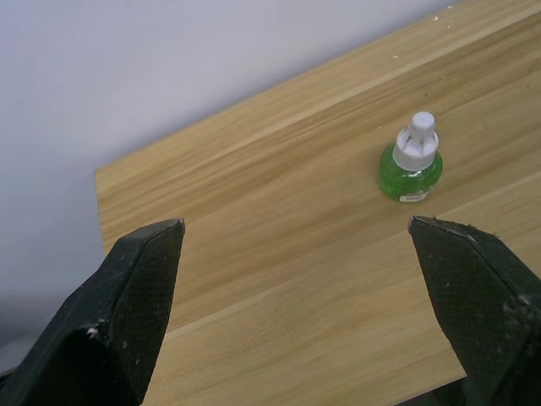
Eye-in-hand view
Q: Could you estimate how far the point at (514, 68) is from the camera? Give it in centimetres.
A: 29.3
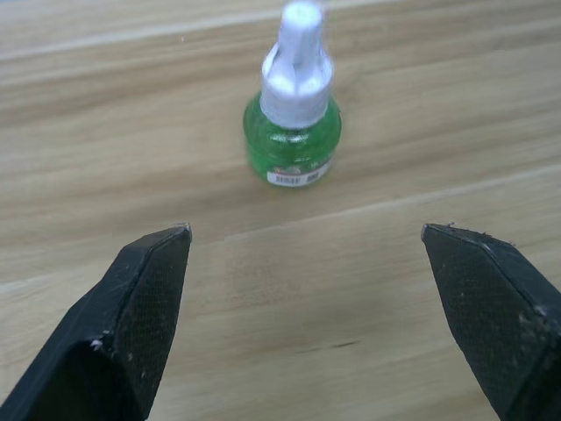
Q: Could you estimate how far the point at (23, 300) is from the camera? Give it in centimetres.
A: 15.1
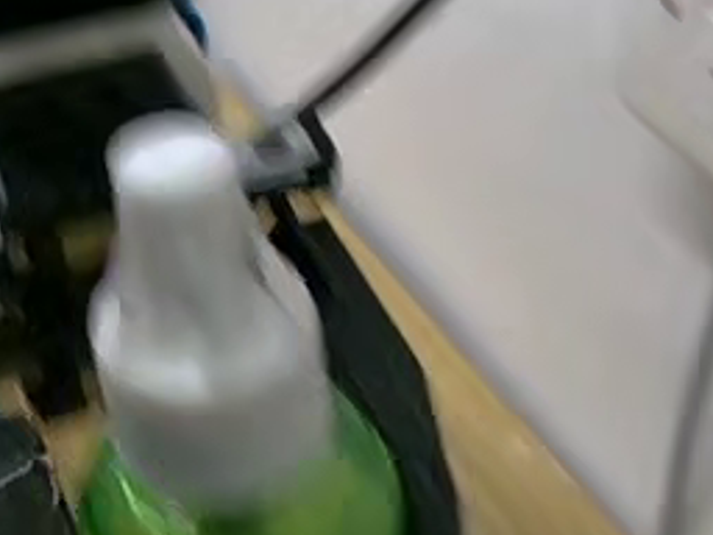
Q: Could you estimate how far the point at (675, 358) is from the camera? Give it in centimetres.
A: 34.8
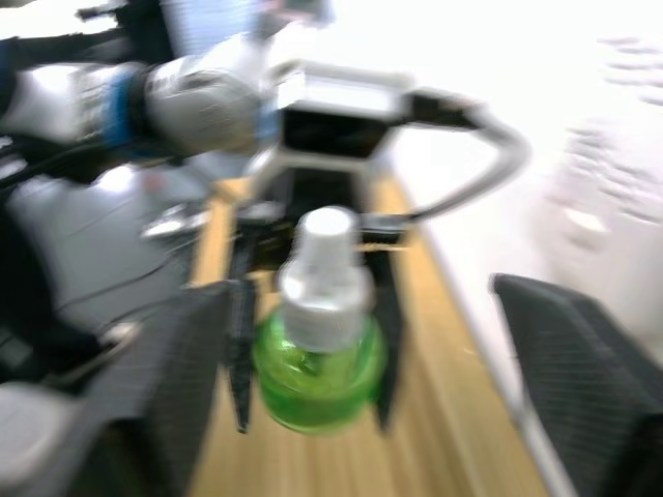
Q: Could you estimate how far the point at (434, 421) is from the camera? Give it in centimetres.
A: 33.9
